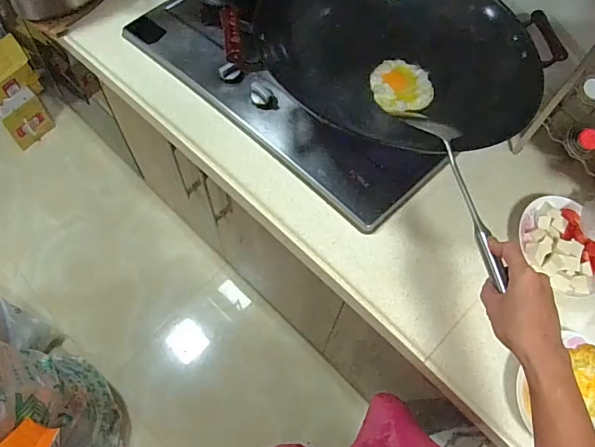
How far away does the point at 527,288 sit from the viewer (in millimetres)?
440

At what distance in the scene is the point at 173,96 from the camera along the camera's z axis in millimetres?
896

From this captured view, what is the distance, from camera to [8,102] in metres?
1.58

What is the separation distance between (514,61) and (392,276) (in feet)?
1.44

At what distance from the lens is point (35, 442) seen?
87.3cm

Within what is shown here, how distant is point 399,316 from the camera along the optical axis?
70.5cm

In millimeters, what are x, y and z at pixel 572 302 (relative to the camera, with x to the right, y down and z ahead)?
(464, 116, 709)

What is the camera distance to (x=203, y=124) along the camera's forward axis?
2.827 feet

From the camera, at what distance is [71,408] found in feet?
3.57

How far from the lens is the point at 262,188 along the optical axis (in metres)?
0.80

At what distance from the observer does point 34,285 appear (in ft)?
5.06

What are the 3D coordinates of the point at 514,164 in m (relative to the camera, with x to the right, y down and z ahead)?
(0.411, -0.128, 0.856)

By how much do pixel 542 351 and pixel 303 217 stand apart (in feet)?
1.47

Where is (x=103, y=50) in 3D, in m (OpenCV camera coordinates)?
(-0.427, -0.402, 0.957)
